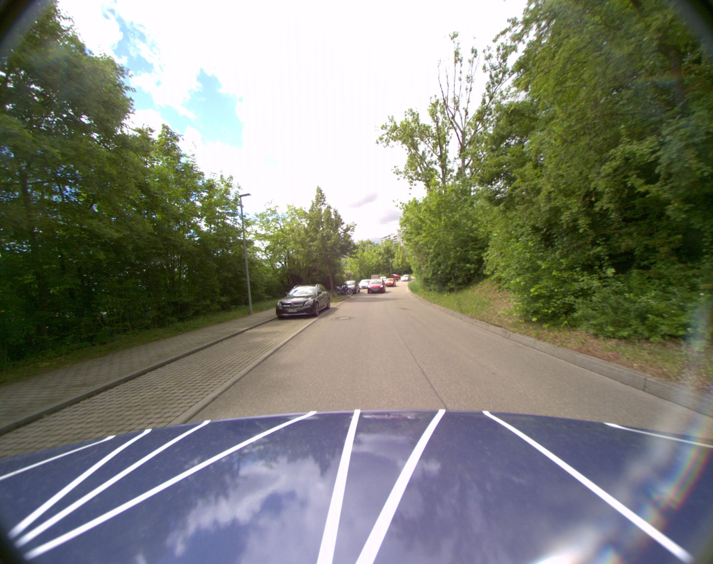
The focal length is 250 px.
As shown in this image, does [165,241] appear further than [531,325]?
Yes

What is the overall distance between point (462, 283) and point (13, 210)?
15.7 meters

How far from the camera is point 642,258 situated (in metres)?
4.46

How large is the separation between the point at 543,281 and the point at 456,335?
8.75 ft

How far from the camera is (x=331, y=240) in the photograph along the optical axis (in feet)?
64.2

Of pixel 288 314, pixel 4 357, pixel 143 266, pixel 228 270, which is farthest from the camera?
pixel 228 270

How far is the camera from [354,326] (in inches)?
373

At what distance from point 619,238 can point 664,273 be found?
1.34 metres

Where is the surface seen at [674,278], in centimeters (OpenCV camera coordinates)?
(492, -10, 389)

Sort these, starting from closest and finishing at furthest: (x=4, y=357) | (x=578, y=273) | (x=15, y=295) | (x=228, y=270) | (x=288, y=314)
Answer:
(x=578, y=273), (x=4, y=357), (x=15, y=295), (x=288, y=314), (x=228, y=270)

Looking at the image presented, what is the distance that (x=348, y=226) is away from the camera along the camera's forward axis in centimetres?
2142

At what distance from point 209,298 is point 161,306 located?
301 cm

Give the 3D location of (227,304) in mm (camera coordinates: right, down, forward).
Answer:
(-7283, 1108, 13982)

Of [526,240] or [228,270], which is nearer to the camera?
[526,240]

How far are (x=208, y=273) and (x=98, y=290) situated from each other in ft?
14.8

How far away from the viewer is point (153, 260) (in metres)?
8.71

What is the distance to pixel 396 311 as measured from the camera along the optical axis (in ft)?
44.1

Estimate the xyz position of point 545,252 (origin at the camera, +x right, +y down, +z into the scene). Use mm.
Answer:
(5042, -875, 6735)

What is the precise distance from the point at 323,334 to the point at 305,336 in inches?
24.6

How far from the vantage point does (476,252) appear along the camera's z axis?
13938 millimetres

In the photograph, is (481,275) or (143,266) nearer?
(143,266)

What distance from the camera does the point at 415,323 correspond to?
31.6 ft

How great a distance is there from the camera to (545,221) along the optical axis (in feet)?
16.8
